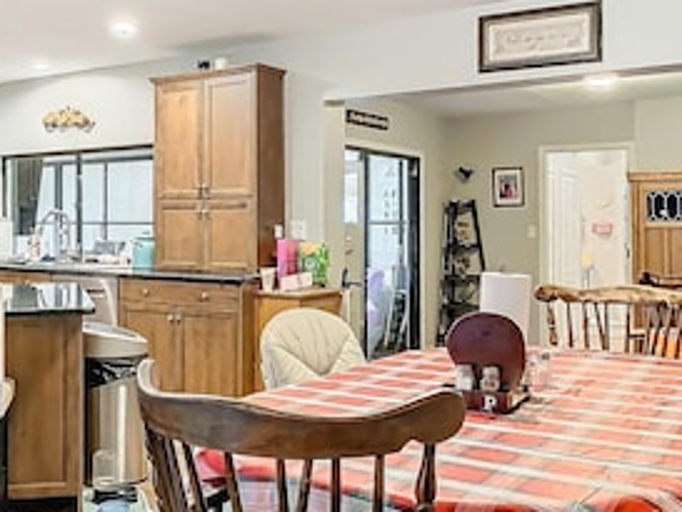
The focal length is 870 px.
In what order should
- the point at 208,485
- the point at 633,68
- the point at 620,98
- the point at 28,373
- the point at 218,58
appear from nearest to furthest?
1. the point at 208,485
2. the point at 28,373
3. the point at 633,68
4. the point at 218,58
5. the point at 620,98

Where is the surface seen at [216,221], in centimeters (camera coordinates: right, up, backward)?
(-79, 22, -540)

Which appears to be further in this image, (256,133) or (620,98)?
(620,98)

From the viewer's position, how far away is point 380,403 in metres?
2.17

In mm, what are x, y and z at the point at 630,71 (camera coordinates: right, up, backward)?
(1387, 918, -4673)

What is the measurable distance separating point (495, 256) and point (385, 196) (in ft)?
5.02

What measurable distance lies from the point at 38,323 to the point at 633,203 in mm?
5466

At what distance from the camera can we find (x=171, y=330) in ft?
17.7

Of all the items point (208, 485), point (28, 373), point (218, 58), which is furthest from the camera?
point (218, 58)

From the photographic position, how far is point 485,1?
4.81 m

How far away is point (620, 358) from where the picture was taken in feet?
10.2

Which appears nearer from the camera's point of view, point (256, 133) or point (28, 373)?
point (28, 373)

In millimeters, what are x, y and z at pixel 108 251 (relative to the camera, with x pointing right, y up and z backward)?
(-1795, 37, -6529)

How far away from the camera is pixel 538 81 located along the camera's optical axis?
489 cm

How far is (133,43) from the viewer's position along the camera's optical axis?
551cm

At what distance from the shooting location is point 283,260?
17.4 ft

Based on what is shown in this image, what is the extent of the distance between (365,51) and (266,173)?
94 centimetres

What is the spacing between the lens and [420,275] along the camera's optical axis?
823 cm

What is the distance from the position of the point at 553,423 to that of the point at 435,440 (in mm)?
940

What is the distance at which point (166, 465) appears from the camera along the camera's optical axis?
1.29 metres

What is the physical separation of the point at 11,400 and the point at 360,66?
3.05 m

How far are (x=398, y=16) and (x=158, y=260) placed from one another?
6.98ft

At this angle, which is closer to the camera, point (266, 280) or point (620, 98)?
point (266, 280)
